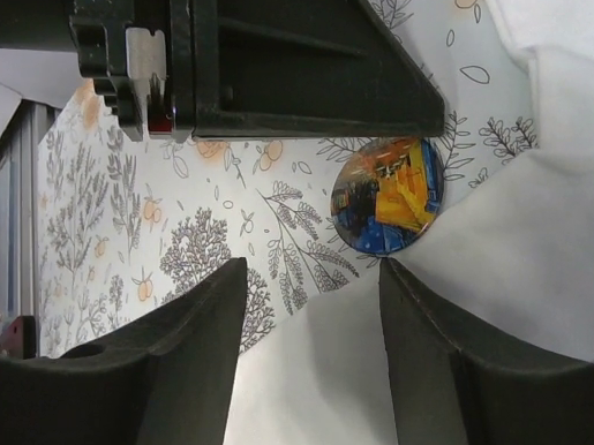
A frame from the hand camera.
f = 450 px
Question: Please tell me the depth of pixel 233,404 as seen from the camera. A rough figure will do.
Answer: Somewhere near 20 cm.

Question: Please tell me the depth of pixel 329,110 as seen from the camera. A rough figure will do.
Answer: Somewhere near 13 cm.

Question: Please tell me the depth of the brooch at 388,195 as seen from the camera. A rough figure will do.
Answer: Somewhere near 16 cm.

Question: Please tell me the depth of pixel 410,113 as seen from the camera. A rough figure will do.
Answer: Somewhere near 14 cm.

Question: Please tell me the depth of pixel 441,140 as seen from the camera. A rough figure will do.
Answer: Somewhere near 15 cm.

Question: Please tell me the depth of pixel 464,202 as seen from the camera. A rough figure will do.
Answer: Somewhere near 14 cm.

